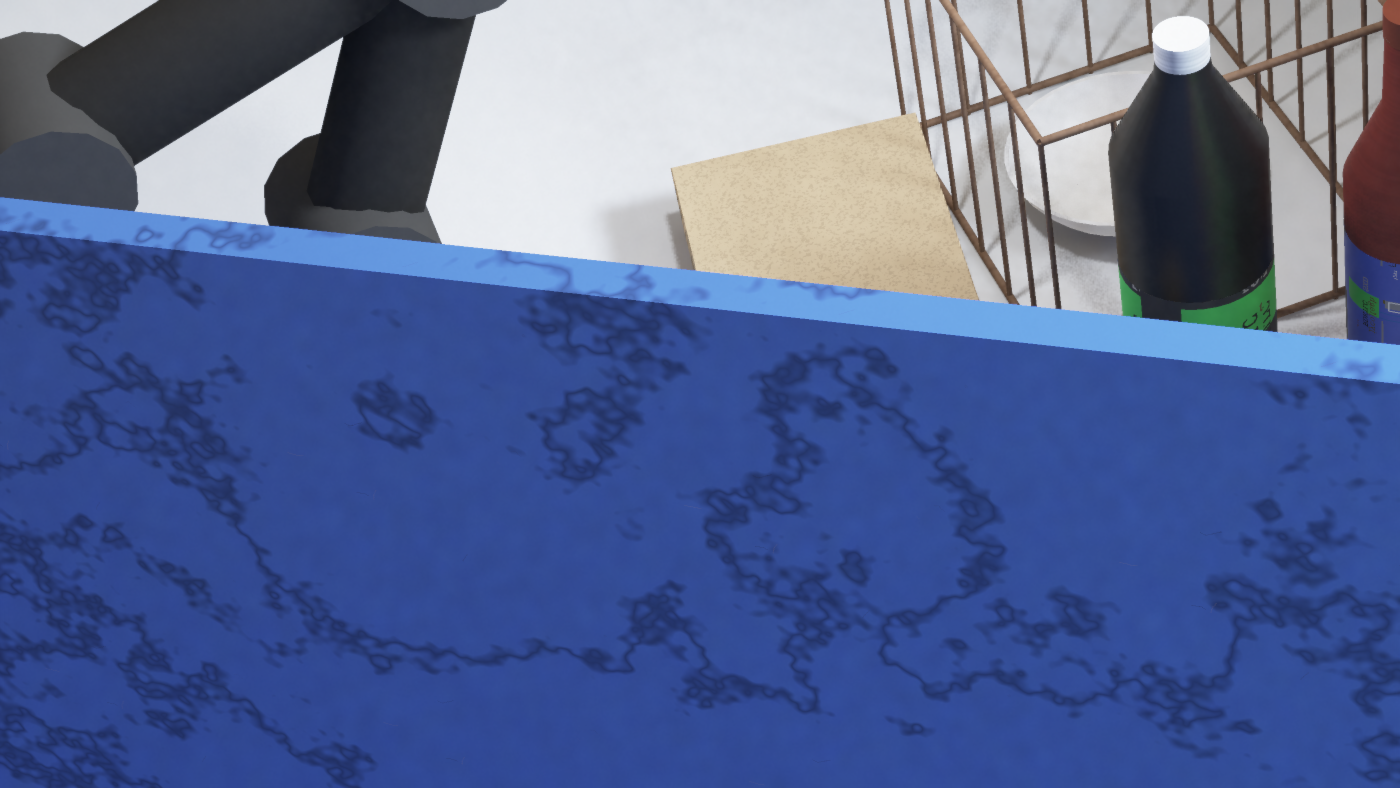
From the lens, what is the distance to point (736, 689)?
1.416m

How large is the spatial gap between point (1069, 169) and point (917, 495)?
0.854 metres

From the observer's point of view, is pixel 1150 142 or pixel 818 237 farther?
pixel 818 237

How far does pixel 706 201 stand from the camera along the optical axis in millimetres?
2061

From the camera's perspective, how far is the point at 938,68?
2.008 m

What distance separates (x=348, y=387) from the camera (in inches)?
53.16

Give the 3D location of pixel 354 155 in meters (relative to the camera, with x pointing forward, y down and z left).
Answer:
(1.897, -0.142, 0.206)

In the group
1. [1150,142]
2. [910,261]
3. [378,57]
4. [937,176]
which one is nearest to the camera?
[1150,142]

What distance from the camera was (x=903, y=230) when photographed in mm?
2011

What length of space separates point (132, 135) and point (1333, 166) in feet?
2.333

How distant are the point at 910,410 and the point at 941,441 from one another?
19 mm

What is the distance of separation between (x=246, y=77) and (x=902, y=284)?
427mm

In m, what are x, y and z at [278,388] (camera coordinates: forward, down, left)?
(1.366, -0.002, 0.181)

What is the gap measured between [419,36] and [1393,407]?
0.826m

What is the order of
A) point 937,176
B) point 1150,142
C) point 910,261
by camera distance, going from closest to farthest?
point 1150,142 → point 910,261 → point 937,176

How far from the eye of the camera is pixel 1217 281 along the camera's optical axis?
69.55 inches

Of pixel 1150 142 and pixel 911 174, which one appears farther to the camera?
pixel 911 174

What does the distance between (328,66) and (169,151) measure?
0.134 meters

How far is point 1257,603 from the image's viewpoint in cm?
126.5

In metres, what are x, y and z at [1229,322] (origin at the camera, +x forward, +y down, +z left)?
(1.790, -0.040, -0.298)

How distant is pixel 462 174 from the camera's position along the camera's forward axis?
86.90 inches

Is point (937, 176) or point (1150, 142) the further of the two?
point (937, 176)

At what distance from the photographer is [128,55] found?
182.9 cm
